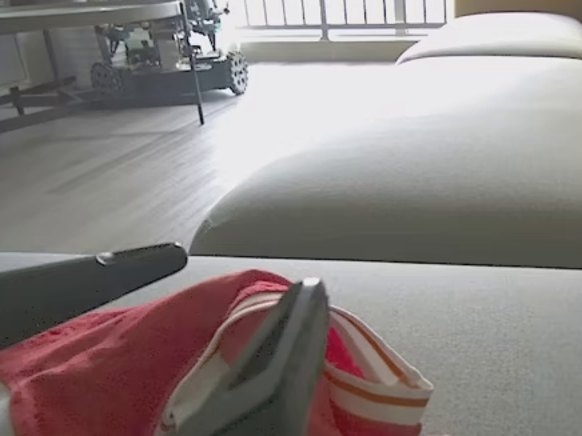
Determine whether the spot at (533, 240) is located at a distance greater than 50 inches from the camera. Format: JSON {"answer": false}
Find the real distance, not the image one, between the spot at (350, 222) and the spot at (478, 75). Give it in inches. Format: JSON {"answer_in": 28.9}
From where this photo was taken, how far away is the spot at (463, 364) (inches)? Format: JSON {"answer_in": 14.4}
Could you check if the spot at (350, 222) is closer to the camera than 14 inches? Format: JSON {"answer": false}
Please estimate how far the spot at (179, 364) lies from the spot at (463, 364). Give it in inches. Format: JSON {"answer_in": 6.2}
camera to the spot at (179, 364) distance pls
Give it in inches. Format: JSON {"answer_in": 11.9}
I'd like to know the distance between the spot at (569, 352) and the spot at (501, 68). Give it in inches. Format: JSON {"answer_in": 45.8}
Which one is closer up, the spot at (478, 75) or the spot at (569, 352)? Format: JSON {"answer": "spot at (569, 352)"}
